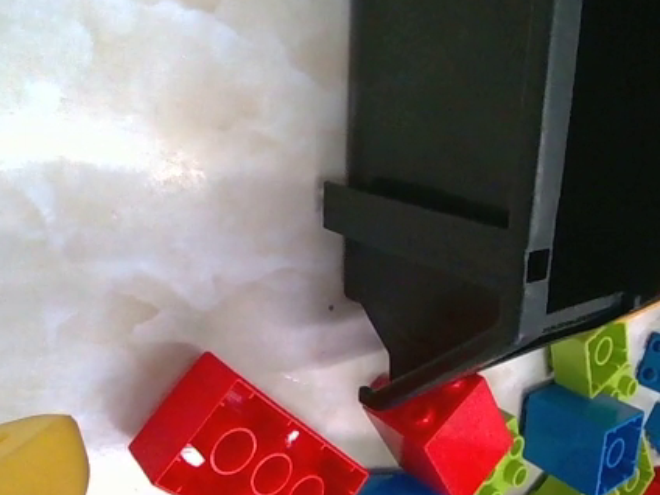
[request] How much reach is still needed along the approach axis to get level with the black container at (439,83)?
[A] 80mm
[B] 36mm
[C] 175mm
[reply] [A] 80mm
[request] Should the end effector go left or right so it's aligned with the black container at (439,83)?
[A] left
[B] right
[reply] [B] right
[request] In the gripper's own coordinates, how far up or down is the black container at (439,83) from its approach axis?
[A] down: 38mm
[B] up: 38mm
[reply] [B] up: 38mm
